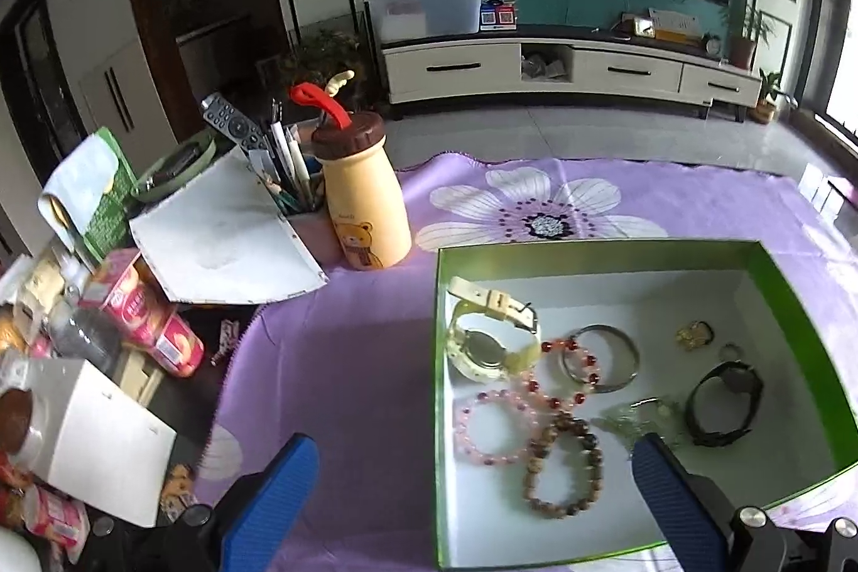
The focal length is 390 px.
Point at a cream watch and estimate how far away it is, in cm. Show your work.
Location: (475, 353)
Opposite edges: (492, 380), (495, 290)
Apparent size = sqrt((495 - 492)**2 + (380 - 290)**2) = 90 px
Actual size ~ 6.2 cm
Distance from the camera = focal length * actual size / apparent size = 390 * 6.2 / 90 = 26.9 cm
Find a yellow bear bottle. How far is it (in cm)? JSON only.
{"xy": [363, 189], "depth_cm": 29.7}
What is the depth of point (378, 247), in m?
0.34
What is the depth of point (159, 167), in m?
0.34
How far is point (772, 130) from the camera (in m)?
1.67
